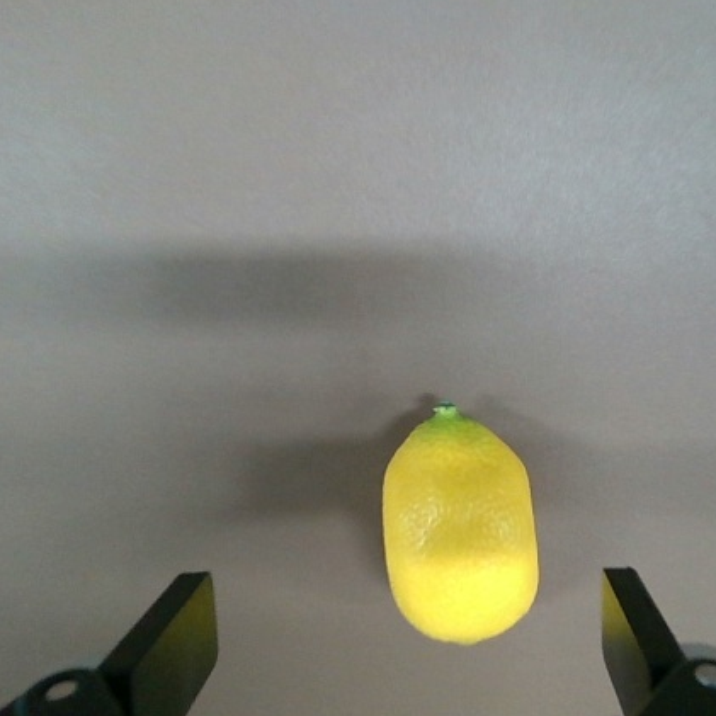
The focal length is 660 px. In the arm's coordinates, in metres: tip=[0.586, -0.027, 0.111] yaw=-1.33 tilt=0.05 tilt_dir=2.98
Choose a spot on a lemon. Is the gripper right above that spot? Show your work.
Lemon: at (461, 522)
Where the gripper would land: (422, 487)
Offset right in the image: about 0.013 m
Offset up in the image: about -0.010 m
Image right, in the arm's axes = (cos(yaw), sin(yaw)) = (cos(-1.33), sin(-1.33)) = (0.238, -0.971)
Image up, in the arm's axes = (-sin(yaw), cos(yaw)) = (0.971, 0.238)
Move = offset right * image right + offset up * image up = 0.013 * (0.238, -0.971) + (-0.010) * (0.971, 0.238) = (-0.007, -0.015) m
New position = tip + move = (0.586, -0.027) + (-0.007, -0.015) = (0.579, -0.042) m
Length of the move = sqrt((-0.007)^2 + (-0.015)^2) = 0.017 m
Lined up (within 0.02 m)? 0.017 < 0.02, so yes
